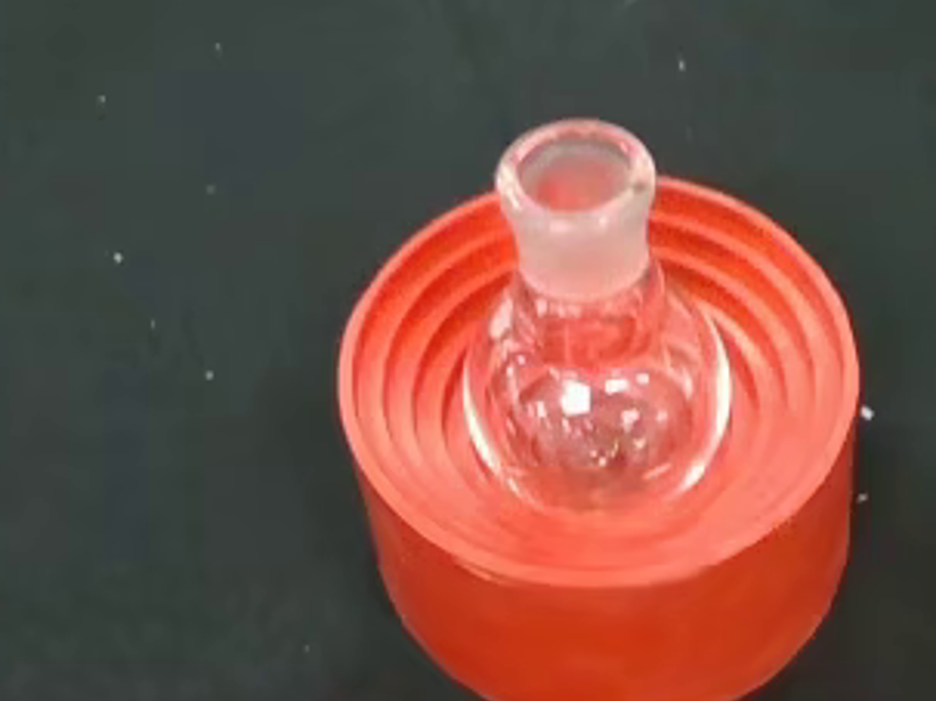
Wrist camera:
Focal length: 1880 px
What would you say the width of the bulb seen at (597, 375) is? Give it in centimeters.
3.8 cm.
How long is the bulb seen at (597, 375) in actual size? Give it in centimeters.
7.1 cm.
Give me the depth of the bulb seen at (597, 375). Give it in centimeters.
33.0 cm.
